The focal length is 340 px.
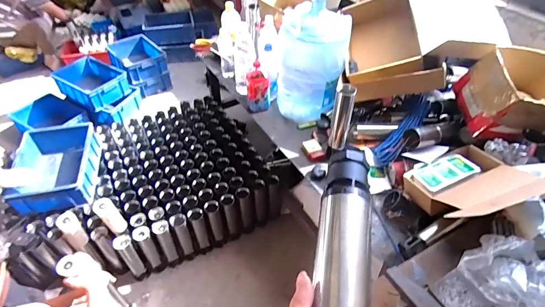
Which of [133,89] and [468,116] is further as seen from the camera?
[133,89]

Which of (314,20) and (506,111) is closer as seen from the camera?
(506,111)

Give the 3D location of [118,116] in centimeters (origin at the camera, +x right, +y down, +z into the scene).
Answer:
(-109.3, -26.3, 246.6)

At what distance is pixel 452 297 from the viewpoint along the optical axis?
0.659 metres

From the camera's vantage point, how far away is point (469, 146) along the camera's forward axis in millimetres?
1105

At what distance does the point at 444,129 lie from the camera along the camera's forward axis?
1349mm

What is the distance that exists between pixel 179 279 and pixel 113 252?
317mm

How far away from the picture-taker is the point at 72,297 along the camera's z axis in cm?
125.3

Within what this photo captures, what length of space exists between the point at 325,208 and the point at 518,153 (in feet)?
2.920

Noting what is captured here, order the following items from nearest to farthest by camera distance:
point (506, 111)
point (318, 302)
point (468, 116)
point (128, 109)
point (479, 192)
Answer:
point (318, 302) < point (479, 192) < point (506, 111) < point (468, 116) < point (128, 109)

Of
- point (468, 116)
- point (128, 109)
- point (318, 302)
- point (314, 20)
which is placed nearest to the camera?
point (318, 302)

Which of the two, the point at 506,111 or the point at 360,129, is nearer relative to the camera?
the point at 506,111

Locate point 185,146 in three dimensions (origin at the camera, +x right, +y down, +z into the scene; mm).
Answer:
(-468, -40, 1859)

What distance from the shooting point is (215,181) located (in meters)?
1.690

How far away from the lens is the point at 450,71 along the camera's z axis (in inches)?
55.78

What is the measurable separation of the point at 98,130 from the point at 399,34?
1.627 metres

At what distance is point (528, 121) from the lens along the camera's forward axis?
1.076m

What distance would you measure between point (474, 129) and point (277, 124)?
2.453 feet

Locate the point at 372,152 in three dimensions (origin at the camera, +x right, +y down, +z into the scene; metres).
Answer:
(0.366, -0.003, 1.233)

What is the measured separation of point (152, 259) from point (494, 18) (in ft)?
5.974

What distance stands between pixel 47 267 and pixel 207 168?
0.865 m

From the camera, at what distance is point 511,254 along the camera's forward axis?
798 mm

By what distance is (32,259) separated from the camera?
62.12 inches
